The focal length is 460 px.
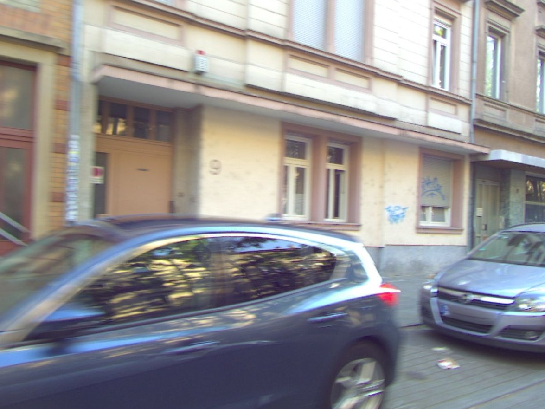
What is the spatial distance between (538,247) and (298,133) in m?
5.08

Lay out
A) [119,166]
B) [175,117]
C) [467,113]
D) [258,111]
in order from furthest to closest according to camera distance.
[467,113], [258,111], [175,117], [119,166]

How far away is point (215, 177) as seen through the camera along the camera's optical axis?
28.5 ft

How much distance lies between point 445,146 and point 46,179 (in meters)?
10.3

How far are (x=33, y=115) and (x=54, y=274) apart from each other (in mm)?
4866

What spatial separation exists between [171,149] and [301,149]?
3188mm

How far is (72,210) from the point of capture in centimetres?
700

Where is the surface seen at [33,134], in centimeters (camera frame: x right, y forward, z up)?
(-364, 670, 102)

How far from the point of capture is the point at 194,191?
854 cm

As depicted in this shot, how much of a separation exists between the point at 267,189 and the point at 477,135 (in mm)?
7862

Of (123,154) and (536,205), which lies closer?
(123,154)

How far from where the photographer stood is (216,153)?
8696mm

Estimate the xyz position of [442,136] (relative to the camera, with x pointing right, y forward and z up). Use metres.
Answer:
(4.25, 11.96, 1.63)

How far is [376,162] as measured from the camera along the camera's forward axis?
453 inches

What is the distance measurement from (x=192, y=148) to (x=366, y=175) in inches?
183

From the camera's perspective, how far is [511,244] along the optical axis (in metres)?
7.37

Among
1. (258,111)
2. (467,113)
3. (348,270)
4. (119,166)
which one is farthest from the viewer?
(467,113)

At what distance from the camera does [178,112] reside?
29.0ft

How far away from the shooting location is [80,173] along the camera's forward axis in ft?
23.2

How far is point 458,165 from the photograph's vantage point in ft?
44.1

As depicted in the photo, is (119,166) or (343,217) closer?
(119,166)

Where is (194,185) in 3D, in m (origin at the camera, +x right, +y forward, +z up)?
(-1.50, 8.61, 0.34)

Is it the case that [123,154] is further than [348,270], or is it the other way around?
[123,154]
